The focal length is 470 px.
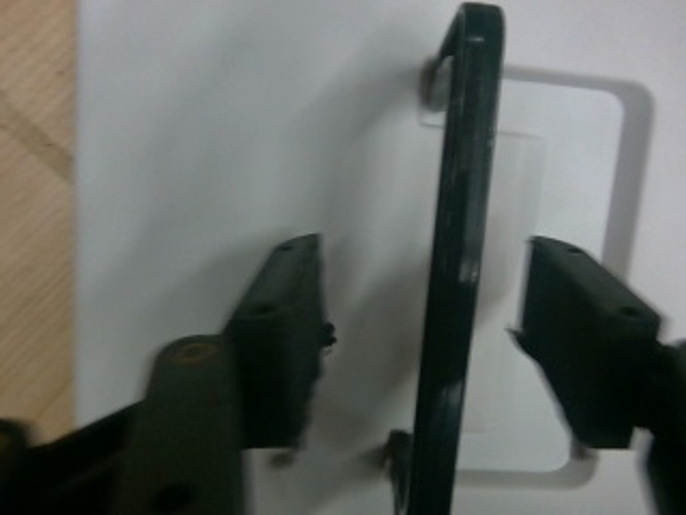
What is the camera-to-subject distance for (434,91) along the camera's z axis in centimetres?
13.4

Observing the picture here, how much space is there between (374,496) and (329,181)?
0.318 ft

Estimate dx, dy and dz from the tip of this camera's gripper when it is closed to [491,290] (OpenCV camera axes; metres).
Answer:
(0.023, 0.002, 0.018)

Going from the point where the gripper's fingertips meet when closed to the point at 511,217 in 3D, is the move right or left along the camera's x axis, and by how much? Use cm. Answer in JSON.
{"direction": "right", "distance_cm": 3.1}

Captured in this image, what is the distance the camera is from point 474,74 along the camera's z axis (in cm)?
6.7

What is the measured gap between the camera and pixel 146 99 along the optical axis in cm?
13.9

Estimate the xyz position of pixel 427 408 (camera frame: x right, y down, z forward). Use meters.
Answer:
(0.013, 0.023, 0.069)

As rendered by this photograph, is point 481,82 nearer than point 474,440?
Yes

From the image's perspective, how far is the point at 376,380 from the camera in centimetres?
13.6

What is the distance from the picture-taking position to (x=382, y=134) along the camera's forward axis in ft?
0.449

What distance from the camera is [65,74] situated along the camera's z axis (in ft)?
0.461

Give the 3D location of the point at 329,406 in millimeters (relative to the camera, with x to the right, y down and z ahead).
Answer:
(-4, 44, 137)

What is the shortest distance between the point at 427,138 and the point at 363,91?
2.3 cm

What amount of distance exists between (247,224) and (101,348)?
60 mm

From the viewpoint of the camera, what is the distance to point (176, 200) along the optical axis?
142mm

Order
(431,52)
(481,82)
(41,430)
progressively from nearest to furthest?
(481,82) < (431,52) < (41,430)

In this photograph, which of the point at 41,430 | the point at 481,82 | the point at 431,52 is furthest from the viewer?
the point at 41,430

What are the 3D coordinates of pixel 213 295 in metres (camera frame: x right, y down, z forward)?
(-0.036, 0.011, 0.135)

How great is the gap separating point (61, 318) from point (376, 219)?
4.02 inches

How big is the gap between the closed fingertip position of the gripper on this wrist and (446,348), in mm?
45

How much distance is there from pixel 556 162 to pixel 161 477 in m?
0.130

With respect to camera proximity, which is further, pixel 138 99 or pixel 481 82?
pixel 138 99

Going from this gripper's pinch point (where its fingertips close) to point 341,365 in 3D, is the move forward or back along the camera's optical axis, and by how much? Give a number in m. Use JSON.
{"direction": "forward", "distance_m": 0.023}

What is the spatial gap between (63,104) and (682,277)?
0.194 meters

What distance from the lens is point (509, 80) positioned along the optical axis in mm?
133

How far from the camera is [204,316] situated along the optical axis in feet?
0.444
